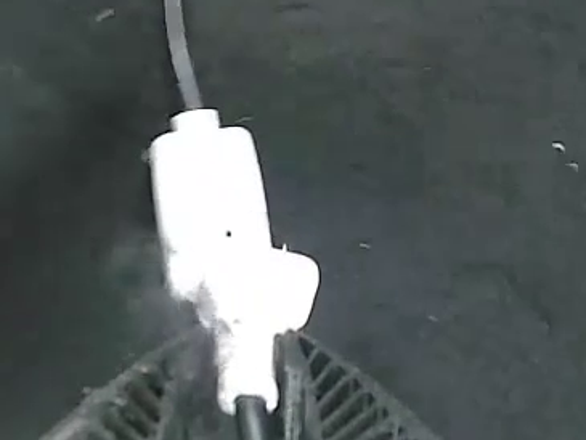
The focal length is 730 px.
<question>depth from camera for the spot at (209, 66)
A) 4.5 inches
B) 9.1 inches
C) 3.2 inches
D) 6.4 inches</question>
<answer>B</answer>
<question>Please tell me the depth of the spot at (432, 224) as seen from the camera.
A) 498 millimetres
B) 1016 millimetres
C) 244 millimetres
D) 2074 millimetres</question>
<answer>C</answer>
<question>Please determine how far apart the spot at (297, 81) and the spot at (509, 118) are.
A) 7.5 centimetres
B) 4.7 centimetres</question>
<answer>A</answer>
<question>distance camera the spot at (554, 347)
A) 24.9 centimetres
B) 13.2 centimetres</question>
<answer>A</answer>
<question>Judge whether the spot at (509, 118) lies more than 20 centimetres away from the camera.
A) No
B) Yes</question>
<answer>B</answer>
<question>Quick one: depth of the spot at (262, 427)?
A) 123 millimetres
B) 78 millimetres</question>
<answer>A</answer>
